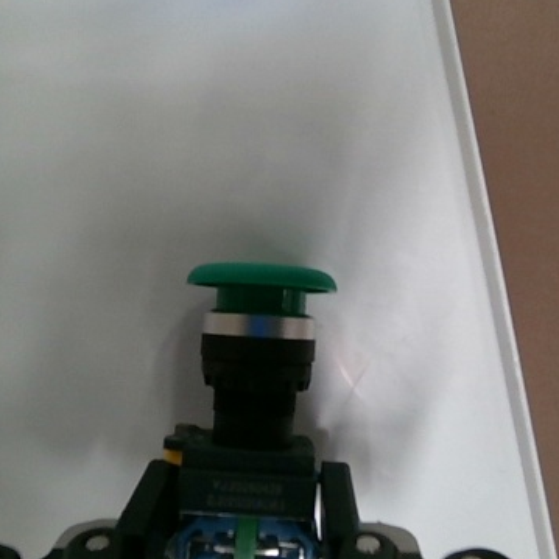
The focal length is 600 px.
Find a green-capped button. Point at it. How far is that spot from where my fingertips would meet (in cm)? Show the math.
Where the fingertips would meet: at (252, 499), depth ≈ 16.4 cm
Green-capped button: at (251, 285), depth ≈ 15.5 cm
Forward = object depth - fingertip depth = 15.5 - 16.4 = -0.9 cm
Right of the fingertips ≈ 0.0 cm
Down from the fingertips ≈ -5.8 cm
Straight-line distance = √(forward² + right² + down²) = √((-0.9)² + 0.0² + (-5.8)²) = 5.9 cm
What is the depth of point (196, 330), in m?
0.177
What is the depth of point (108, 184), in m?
0.177
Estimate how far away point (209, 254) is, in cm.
17.9
